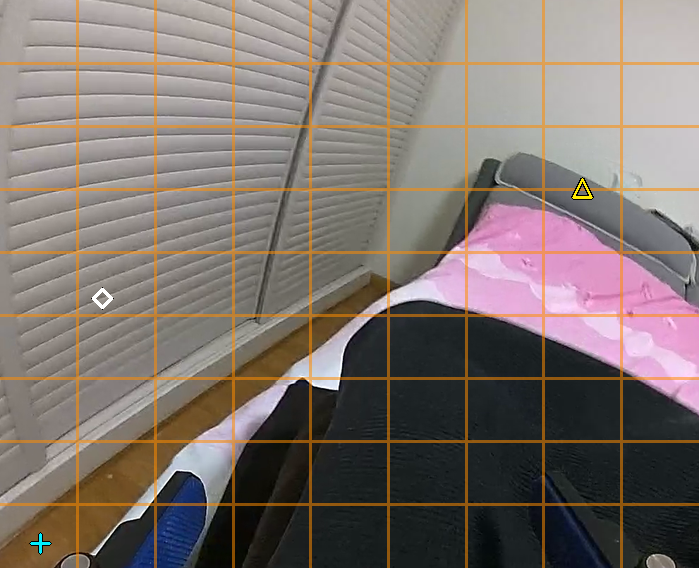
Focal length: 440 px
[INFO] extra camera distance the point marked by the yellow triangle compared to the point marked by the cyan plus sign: 0.923m.
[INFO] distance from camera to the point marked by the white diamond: 0.790m.
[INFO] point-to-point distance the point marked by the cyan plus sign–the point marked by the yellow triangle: 2.069m.
